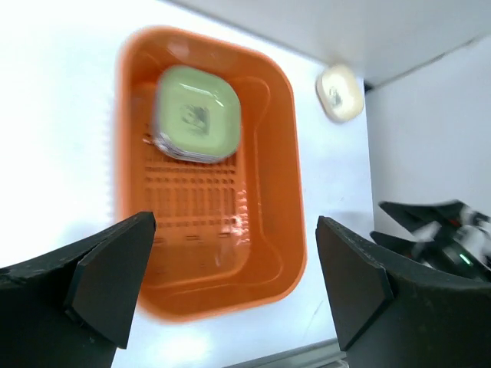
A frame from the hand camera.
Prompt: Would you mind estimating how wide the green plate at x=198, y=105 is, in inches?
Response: 5.7in

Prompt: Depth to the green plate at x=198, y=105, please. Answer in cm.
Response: 53.6cm

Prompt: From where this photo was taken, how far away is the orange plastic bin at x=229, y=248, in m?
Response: 0.574m

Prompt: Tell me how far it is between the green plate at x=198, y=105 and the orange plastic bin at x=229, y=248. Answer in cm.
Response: 27.1cm

